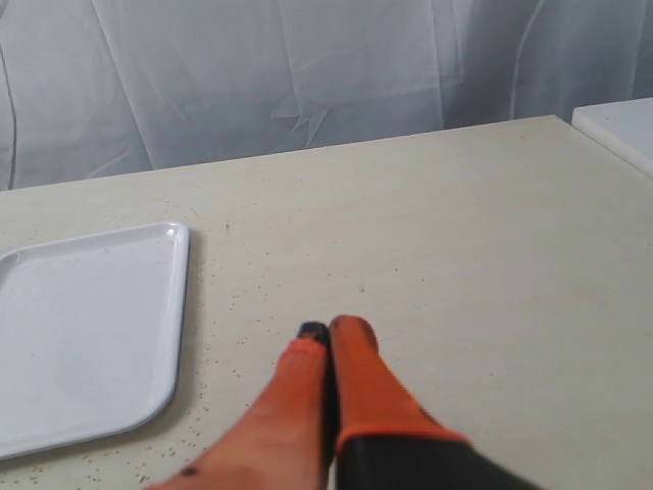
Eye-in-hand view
Input: Does pixel x=114, y=322 lie farther from the camera than pixel x=365, y=208?
Output: no
Input: Which is further off, pixel x=397, y=333 or pixel x=513, y=27?
Output: pixel x=513, y=27
Input: How far is pixel x=397, y=333 away from pixel x=365, y=208?
Output: 17.4 centimeters
Input: At what distance from the camera does pixel x=127, y=209 appear?
Output: 56.0 centimeters
Input: Measure the straight-line distance from pixel x=114, y=322 to pixel x=408, y=68.
Output: 49.1 centimeters
Input: Please report the distance between the lens and pixel x=568, y=93.
Output: 72.4 centimeters
Input: How far is it from pixel x=513, y=27 over to pixel x=127, y=209?
Output: 53.8 centimeters
